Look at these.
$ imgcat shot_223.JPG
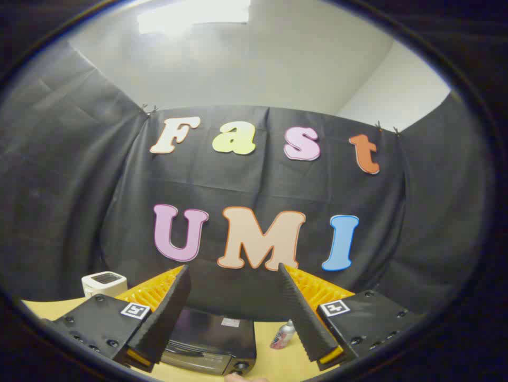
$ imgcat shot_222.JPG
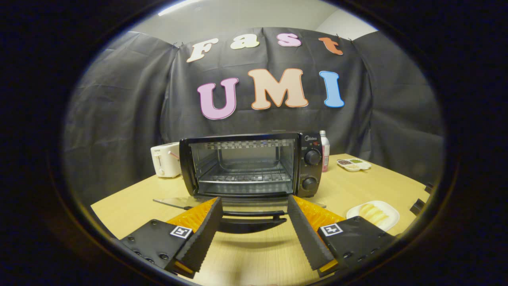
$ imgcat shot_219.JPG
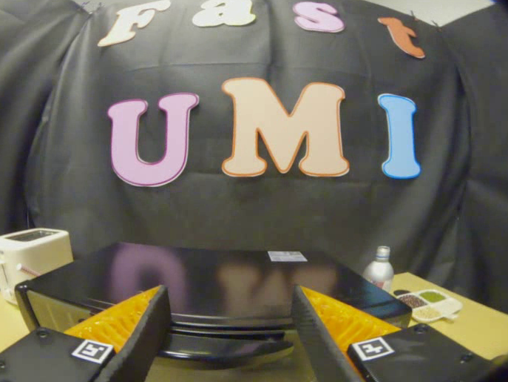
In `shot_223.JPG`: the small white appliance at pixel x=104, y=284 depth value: 38.3 cm
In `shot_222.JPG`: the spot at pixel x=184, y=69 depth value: 73.8 cm
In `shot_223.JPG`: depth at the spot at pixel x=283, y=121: 90.6 cm
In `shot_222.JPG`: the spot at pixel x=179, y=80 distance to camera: 75.6 cm
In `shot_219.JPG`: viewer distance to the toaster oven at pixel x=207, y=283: 21.5 cm
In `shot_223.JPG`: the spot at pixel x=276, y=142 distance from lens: 85.0 cm
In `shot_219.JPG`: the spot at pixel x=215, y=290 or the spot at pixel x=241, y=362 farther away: the spot at pixel x=215, y=290
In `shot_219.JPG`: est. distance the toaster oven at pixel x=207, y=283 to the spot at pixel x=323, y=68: 72.5 cm
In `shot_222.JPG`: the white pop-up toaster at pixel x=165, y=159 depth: 47.8 cm
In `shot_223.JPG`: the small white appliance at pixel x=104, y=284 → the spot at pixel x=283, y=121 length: 126.8 cm
